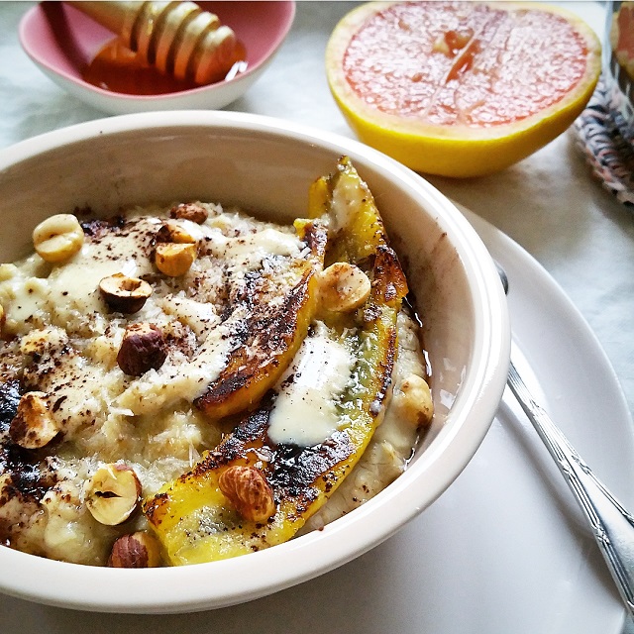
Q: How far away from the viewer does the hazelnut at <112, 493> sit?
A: 9.0in
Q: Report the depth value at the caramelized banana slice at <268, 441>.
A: 9.3in
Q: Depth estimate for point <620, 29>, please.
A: 13.8in
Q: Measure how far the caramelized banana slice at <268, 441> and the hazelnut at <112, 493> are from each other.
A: 1.4in
